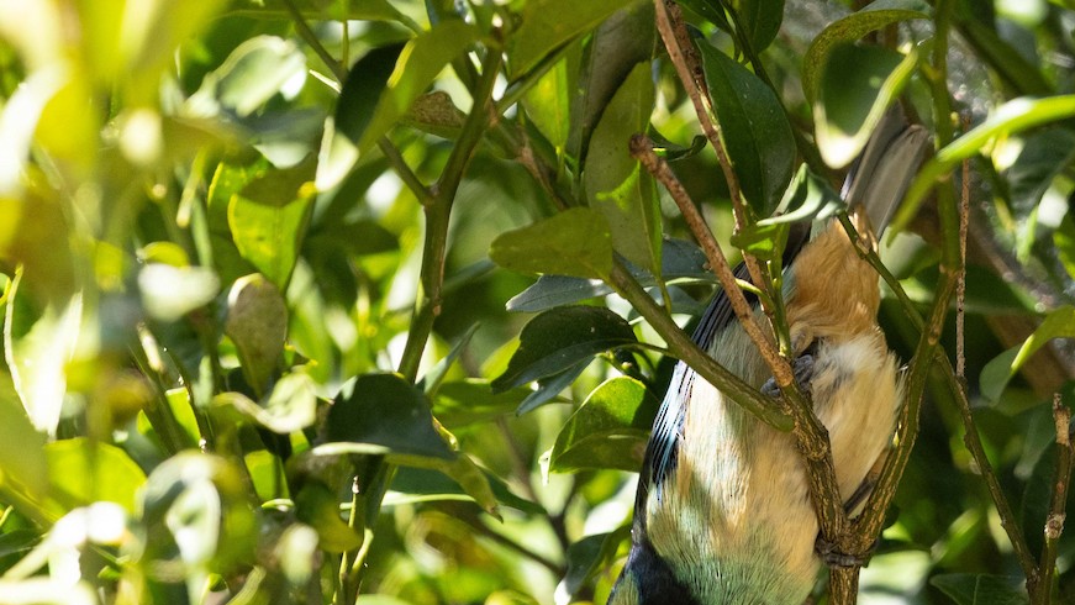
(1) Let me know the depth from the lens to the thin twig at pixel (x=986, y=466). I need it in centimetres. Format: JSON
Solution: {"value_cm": 36.2}
